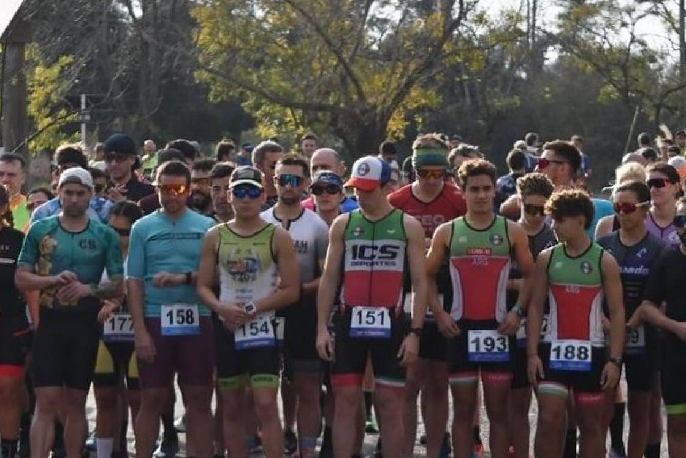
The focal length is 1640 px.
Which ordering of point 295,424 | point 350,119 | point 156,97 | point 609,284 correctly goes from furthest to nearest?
point 156,97 > point 350,119 > point 295,424 > point 609,284

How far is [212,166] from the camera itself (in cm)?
1275

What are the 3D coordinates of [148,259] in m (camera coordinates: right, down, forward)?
(-1.22, 0.19, 10.27)

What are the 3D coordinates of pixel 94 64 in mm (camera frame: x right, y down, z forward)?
(-7221, -4776, 47221)

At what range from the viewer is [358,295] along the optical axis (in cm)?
1002

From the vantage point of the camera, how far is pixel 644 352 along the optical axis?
10362 mm

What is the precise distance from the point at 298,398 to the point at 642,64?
38.6 m

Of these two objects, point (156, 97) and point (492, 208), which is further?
point (156, 97)

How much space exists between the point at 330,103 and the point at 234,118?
21573 millimetres

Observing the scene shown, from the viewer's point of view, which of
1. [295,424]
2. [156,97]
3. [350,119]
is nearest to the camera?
[295,424]

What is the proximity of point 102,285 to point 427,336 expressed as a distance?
2155 millimetres

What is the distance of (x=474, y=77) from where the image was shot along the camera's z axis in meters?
52.5

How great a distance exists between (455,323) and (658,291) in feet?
4.10

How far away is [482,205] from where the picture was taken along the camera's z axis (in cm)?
1019

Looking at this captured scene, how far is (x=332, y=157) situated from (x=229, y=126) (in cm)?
4703

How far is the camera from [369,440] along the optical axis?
12.5 metres

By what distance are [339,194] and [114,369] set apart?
193 cm

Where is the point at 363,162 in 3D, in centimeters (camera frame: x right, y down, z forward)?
(13, -41, 1005)

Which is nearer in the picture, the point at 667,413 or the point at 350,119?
the point at 667,413

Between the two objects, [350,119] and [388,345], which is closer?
[388,345]

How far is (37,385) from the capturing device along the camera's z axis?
1012 cm

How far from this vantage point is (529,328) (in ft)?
32.7

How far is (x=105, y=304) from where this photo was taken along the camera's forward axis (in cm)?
1028
